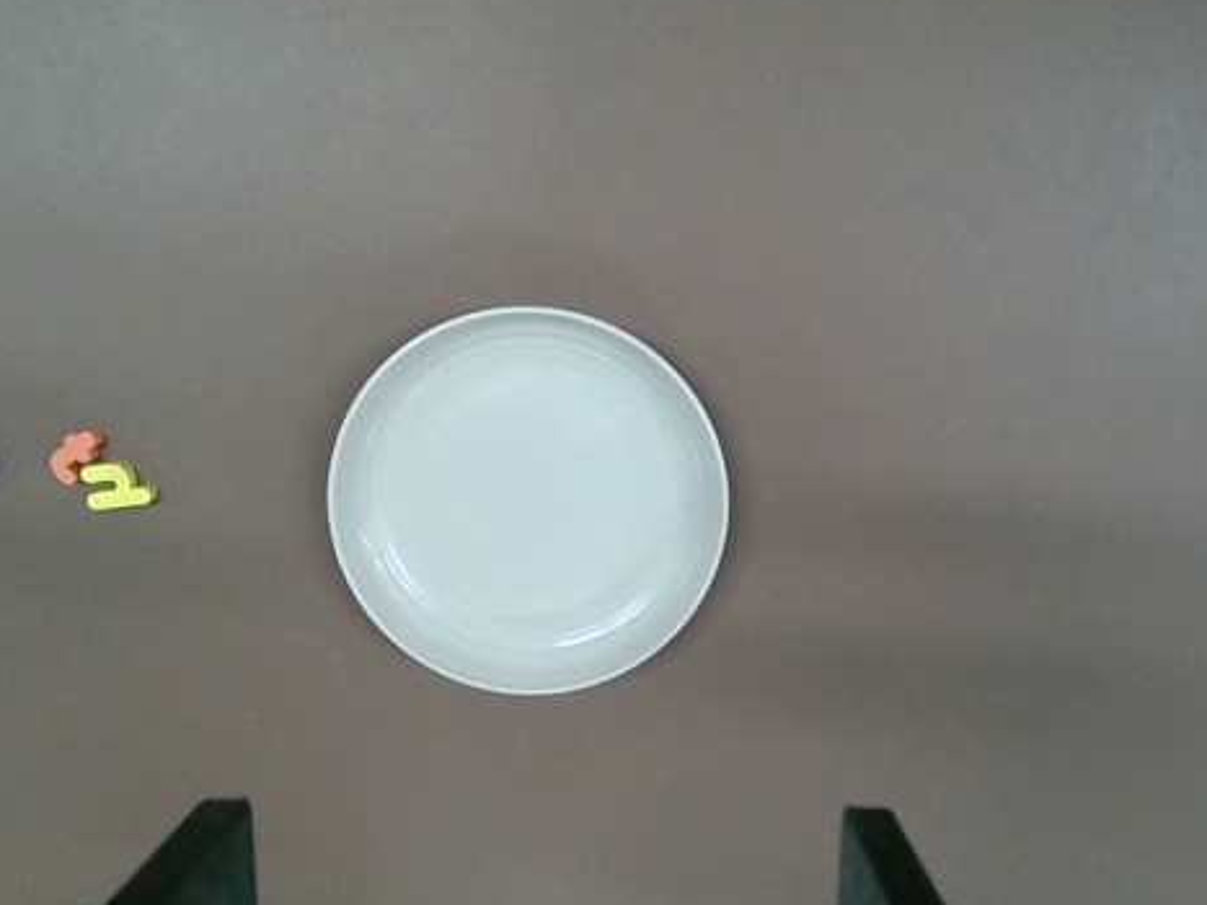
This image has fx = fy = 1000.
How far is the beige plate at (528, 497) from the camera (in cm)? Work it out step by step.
Real size ≈ 20.0 cm
Opposite edges: (326, 501), (730, 501)
Apparent size = 730 - 326 = 404 px
Distance = focal length × real size / apparent size = 1000 × 20.0 / 404 = 49.5 cm
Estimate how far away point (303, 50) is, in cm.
47.8
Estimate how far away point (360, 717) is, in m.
0.548
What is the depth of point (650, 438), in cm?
50.5
